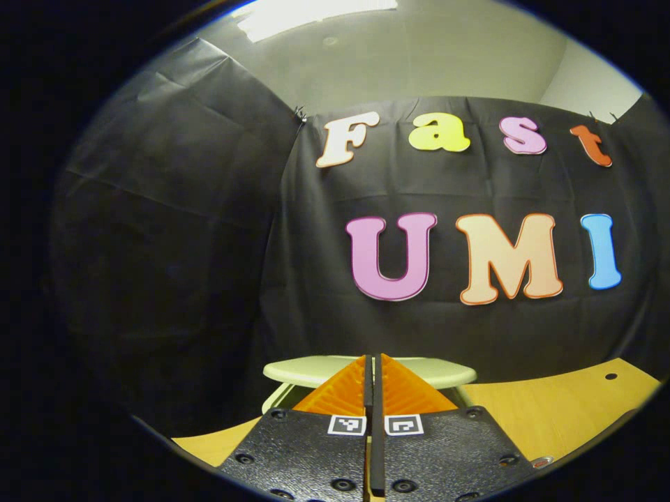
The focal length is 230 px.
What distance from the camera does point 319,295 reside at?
2.653 ft

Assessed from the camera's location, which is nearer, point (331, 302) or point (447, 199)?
point (447, 199)

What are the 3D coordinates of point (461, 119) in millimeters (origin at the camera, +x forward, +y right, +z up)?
(621, 458, 596)

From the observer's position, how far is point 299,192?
2.884ft

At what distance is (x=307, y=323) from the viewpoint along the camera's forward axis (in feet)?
2.749

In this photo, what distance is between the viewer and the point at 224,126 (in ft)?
1.862

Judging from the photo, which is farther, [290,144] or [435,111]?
[290,144]

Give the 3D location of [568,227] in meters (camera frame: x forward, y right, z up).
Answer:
(0.397, 0.708, 0.092)

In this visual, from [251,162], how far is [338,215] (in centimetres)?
40.1

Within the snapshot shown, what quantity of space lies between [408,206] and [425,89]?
0.781 metres

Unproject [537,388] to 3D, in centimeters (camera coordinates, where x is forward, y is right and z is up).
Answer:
(33.1, 58.7, -49.2)

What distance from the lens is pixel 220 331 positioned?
0.622 meters

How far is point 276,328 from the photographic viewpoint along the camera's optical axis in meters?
0.834

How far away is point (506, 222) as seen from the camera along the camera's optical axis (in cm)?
51.2

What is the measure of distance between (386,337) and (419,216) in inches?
17.97

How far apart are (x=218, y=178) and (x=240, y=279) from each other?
38.3 centimetres

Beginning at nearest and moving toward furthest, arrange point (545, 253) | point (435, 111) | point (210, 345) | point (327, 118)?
point (545, 253) < point (210, 345) < point (435, 111) < point (327, 118)

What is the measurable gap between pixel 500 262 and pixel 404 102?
84.6 cm

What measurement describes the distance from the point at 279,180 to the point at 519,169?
91.5 centimetres

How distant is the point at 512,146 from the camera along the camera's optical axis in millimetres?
521

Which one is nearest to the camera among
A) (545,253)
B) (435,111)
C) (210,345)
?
(545,253)

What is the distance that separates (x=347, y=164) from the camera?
0.794m
